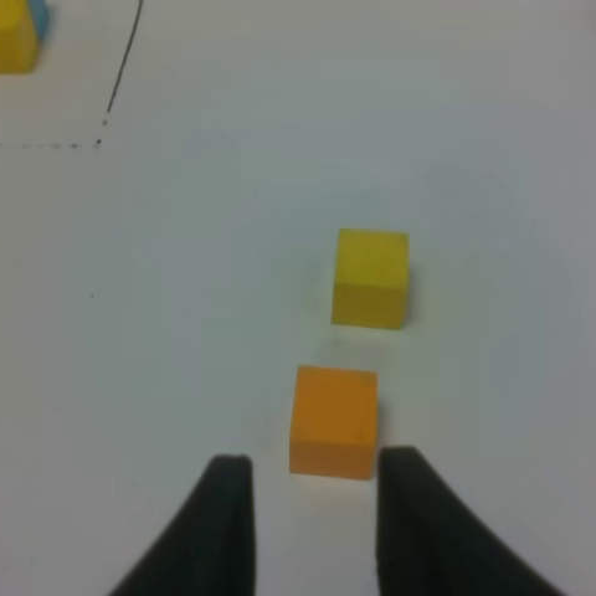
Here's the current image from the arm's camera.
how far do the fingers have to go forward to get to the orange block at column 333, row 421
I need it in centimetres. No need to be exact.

approximately 21 centimetres

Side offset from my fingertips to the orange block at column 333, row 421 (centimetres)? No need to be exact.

right by 3 centimetres

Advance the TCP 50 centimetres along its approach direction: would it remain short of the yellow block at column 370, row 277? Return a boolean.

false

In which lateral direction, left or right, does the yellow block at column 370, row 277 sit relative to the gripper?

right

